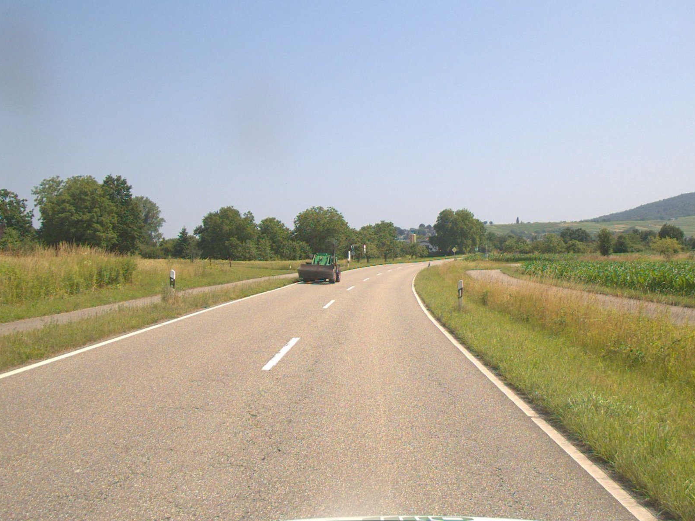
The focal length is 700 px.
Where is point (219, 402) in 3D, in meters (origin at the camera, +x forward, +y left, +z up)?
(7.58, 1.37, -1.45)

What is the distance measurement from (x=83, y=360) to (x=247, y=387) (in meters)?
3.10

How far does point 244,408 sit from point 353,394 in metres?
1.41

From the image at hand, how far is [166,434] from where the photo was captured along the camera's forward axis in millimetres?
6104

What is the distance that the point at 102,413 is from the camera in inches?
273

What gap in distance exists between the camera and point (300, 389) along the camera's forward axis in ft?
27.8

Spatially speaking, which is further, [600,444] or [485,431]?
[485,431]

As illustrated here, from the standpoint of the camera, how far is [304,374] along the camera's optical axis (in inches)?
376

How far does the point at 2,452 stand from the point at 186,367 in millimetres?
4350

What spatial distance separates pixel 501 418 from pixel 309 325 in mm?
9431

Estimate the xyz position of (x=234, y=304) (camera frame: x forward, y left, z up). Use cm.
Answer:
(2202, 350, -131)

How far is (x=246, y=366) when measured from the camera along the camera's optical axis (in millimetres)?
10139

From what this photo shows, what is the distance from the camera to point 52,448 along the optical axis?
568cm

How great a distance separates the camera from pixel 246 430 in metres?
6.45

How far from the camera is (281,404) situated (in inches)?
298

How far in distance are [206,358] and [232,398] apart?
3140 mm

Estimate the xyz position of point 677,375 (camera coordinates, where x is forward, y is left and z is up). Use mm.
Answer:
(8536, -4100, -1361)

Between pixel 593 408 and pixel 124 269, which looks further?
pixel 124 269

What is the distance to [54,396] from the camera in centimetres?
774

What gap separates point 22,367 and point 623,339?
28.5 ft

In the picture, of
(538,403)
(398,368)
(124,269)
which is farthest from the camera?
(124,269)

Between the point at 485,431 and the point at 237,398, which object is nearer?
the point at 485,431

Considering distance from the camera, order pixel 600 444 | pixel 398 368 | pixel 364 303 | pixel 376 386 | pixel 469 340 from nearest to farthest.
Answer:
1. pixel 600 444
2. pixel 376 386
3. pixel 398 368
4. pixel 469 340
5. pixel 364 303
